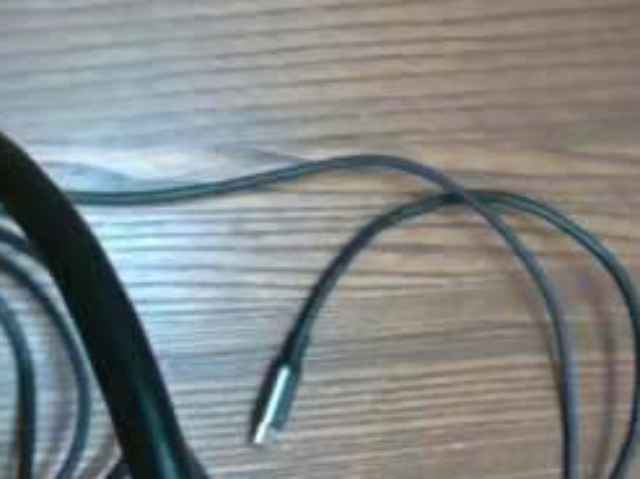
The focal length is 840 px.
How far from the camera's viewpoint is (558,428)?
1.141 ft

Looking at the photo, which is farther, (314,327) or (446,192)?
(446,192)

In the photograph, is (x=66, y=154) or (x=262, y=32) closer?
(x=66, y=154)

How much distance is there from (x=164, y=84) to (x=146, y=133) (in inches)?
0.79

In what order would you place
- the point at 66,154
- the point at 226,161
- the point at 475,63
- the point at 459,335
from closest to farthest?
the point at 66,154 < the point at 226,161 < the point at 459,335 < the point at 475,63

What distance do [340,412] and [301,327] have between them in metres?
0.035

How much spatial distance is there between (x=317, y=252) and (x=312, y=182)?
0.087 feet

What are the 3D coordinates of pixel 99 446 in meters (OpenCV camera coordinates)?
(-0.073, 0.068, 0.271)

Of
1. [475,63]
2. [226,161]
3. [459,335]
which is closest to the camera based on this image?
[226,161]

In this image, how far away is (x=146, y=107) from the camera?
0.968 feet

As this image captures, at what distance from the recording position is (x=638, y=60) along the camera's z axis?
39.6 centimetres

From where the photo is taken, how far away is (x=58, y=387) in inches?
10.54

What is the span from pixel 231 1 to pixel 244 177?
0.222 ft

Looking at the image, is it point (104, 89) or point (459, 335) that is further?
point (459, 335)

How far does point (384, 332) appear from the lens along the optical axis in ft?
1.054

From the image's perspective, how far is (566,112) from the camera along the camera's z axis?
374 millimetres

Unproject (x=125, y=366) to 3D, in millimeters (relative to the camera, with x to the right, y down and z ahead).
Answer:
(-16, 10, 67)

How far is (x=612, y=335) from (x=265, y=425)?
0.160 meters

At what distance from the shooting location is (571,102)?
0.376 m

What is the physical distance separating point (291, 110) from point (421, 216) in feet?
0.216

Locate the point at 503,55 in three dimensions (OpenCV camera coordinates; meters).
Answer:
(0.076, -0.077, 0.365)

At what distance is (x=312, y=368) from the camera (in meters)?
0.307

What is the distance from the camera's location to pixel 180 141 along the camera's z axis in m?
0.298
